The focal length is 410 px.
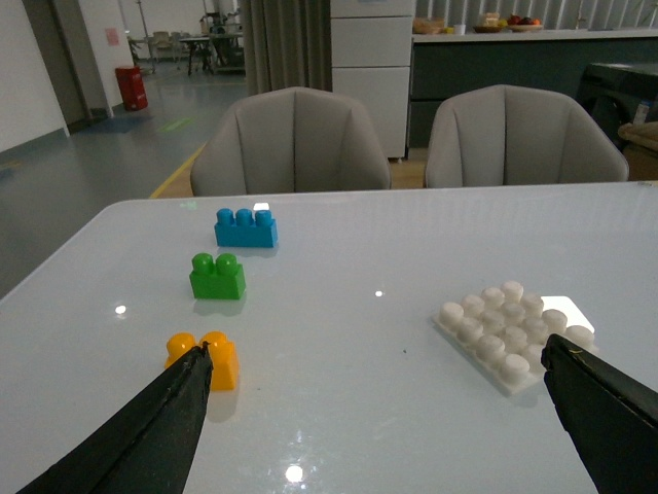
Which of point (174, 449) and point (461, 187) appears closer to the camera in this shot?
point (174, 449)

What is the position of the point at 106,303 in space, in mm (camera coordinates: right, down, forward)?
(-306, 69, 560)

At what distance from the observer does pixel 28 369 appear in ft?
1.509

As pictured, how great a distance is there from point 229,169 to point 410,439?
81.0cm

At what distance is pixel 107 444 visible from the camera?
0.068 metres

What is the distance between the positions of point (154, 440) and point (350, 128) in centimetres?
97.0

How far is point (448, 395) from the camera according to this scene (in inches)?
15.94

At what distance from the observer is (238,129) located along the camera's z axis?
1.020 meters

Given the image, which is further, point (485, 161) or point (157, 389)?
point (485, 161)

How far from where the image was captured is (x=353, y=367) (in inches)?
17.41

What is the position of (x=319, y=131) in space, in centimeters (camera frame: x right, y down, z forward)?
(-2.4, -29.7, 100.3)

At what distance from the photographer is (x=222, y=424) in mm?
385

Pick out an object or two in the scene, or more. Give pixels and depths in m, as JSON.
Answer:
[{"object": "yellow block", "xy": [224, 368], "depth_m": 0.402}]

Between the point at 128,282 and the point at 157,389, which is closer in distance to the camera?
the point at 157,389

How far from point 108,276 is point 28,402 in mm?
235

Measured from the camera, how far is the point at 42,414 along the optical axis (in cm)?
40.6

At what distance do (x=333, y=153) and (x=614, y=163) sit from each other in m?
0.642

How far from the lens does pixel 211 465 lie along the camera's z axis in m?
0.350
